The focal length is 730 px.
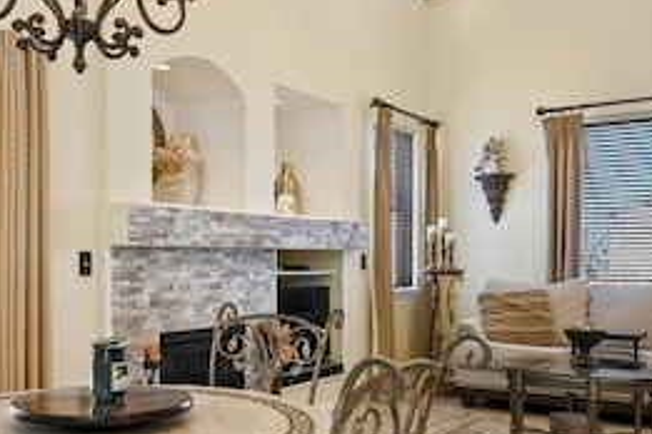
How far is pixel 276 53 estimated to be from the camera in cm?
501

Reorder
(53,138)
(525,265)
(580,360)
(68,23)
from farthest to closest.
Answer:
(525,265)
(580,360)
(53,138)
(68,23)

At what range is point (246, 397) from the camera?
2.11 meters

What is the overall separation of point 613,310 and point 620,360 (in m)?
1.10

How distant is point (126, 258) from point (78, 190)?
430 millimetres

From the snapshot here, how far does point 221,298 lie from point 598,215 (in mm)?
3614

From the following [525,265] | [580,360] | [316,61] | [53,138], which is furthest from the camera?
[525,265]

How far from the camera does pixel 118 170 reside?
3.70 m

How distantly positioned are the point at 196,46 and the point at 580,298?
142 inches

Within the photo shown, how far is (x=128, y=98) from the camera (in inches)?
149

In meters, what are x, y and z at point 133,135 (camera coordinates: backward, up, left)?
(-3.80, 0.41, 1.02)

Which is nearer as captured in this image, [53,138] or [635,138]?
[53,138]

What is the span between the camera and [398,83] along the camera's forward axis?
663 cm

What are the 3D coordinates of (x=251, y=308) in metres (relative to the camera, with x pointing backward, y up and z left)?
(-4.65, -0.60, 0.50)

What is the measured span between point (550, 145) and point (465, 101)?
93 centimetres

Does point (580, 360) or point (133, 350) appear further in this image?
point (580, 360)

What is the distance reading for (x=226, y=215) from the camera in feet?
14.0

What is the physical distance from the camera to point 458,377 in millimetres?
5683

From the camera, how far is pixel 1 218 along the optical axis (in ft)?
9.75

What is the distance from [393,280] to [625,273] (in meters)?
1.92

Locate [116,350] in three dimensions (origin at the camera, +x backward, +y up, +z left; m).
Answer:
(-1.80, -0.34, 0.54)

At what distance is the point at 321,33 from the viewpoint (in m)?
5.56
